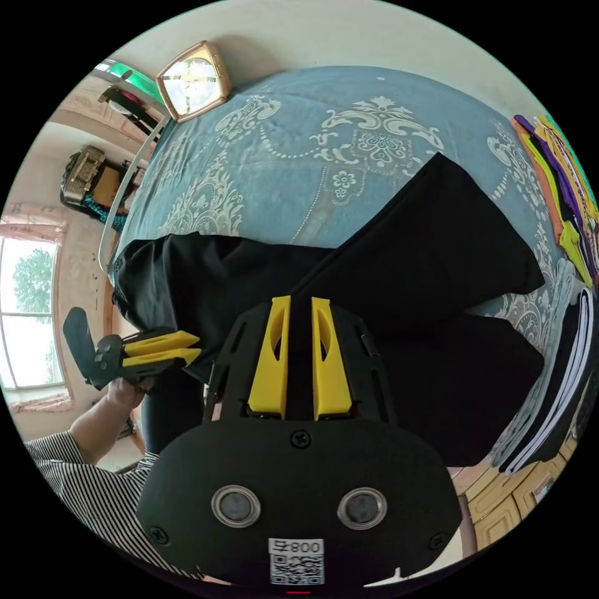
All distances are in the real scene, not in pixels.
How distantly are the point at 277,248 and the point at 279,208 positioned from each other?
0.08 meters

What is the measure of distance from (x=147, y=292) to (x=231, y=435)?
0.47 metres

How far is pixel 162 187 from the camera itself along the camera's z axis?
1.250ft

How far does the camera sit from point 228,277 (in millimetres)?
265

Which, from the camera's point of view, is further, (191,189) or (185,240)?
(191,189)

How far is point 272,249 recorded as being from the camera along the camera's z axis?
23.9 cm

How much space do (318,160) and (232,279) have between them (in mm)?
245

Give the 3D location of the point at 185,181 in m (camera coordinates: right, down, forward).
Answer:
(-0.316, -0.333, 0.340)

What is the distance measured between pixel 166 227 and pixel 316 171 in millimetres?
399

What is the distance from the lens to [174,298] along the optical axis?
26.6cm

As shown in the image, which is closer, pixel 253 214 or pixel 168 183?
pixel 253 214

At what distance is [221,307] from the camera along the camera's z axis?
0.871 feet

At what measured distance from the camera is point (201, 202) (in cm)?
31.1

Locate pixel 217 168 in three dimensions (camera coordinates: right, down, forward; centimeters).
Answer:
(-19.5, -31.4, 30.3)

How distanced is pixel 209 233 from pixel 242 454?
35.6 cm

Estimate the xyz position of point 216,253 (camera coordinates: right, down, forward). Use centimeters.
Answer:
(-13.9, -8.4, 26.0)

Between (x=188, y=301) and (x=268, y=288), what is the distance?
0.16m

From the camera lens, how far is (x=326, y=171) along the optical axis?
230 mm

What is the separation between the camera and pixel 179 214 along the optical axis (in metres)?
0.34

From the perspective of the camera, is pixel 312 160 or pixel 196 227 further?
pixel 196 227

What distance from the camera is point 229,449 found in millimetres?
40
